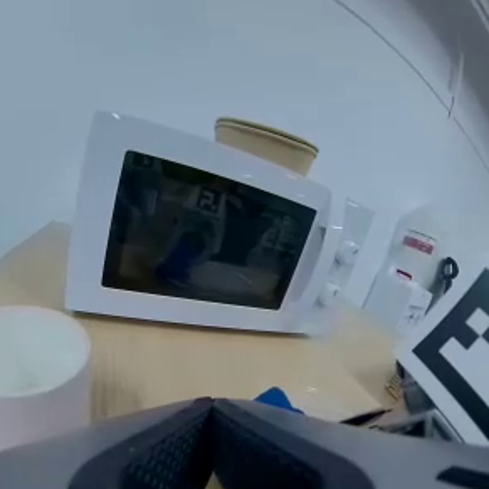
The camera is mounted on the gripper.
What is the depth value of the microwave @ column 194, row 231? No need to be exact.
~32 cm
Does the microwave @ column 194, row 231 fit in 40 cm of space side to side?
yep
